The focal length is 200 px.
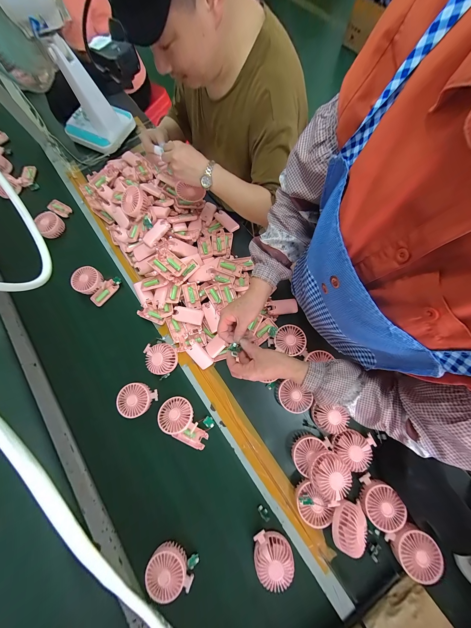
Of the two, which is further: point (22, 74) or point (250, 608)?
point (22, 74)

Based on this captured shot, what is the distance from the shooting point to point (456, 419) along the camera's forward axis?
220mm

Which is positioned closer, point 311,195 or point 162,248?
point 311,195

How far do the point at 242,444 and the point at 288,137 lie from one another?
0.751 meters

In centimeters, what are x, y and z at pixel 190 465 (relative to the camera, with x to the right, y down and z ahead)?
(-14.0, 46.9, 63.1)

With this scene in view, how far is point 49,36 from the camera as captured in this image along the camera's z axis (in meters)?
0.601

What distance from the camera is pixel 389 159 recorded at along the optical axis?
0.170 m

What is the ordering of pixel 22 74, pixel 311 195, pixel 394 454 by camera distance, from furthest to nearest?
pixel 22 74 → pixel 394 454 → pixel 311 195

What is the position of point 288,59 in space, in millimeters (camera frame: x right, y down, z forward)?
(112, -535, 429)

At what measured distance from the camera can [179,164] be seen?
48.0 centimetres

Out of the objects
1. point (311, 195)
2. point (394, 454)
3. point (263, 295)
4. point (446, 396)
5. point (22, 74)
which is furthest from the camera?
point (22, 74)

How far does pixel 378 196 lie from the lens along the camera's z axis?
0.603ft

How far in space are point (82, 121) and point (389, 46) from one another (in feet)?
3.909

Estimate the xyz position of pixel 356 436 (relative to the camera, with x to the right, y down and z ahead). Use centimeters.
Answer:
(30.5, 31.0, 51.5)

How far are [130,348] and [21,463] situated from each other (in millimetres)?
785

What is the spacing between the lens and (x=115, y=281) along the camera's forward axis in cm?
69.1

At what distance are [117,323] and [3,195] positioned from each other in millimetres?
717

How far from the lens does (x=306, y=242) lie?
14.84 inches

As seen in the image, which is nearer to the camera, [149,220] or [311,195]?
[311,195]

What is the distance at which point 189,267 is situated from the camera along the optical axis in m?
0.617

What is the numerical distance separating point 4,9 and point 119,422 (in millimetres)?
1197

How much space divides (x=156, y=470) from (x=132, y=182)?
38.39 inches

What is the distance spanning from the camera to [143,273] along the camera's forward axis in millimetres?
684
